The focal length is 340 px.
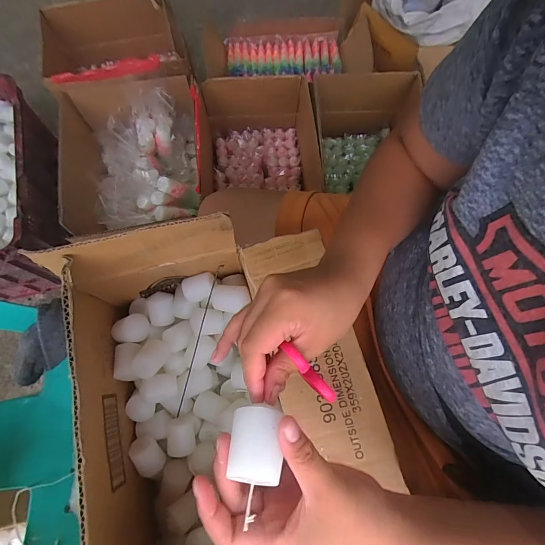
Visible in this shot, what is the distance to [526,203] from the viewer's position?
203mm

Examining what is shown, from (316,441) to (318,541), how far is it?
0.464ft

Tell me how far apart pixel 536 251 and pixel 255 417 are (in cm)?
20.1

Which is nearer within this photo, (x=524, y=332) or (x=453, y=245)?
(x=524, y=332)

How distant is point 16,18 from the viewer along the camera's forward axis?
1.32 m

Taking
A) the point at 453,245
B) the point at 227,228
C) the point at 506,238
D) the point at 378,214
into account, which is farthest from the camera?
the point at 227,228

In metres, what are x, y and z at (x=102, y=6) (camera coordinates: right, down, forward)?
(-0.430, -0.673, 0.857)

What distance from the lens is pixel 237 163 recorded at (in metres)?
0.95

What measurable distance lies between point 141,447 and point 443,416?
0.37 m

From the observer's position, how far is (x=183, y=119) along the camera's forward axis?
936mm

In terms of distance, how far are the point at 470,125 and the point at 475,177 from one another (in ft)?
0.14

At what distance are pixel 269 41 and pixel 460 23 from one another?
0.51 meters

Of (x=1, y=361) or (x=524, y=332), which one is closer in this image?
(x=524, y=332)

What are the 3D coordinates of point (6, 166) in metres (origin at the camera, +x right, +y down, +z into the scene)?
(-0.663, -0.264, 0.844)

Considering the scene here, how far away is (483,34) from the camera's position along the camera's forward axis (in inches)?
8.57

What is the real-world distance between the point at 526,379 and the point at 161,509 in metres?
0.48

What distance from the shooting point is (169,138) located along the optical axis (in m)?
0.90

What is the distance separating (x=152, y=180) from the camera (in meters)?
0.87

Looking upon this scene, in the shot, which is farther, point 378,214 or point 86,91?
point 86,91

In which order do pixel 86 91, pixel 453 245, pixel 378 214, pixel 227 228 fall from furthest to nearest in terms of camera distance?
pixel 86 91 → pixel 227 228 → pixel 378 214 → pixel 453 245

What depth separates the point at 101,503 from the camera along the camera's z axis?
36.3 cm

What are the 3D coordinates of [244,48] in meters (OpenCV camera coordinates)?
(-0.082, -0.644, 0.972)

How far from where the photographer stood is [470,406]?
299mm
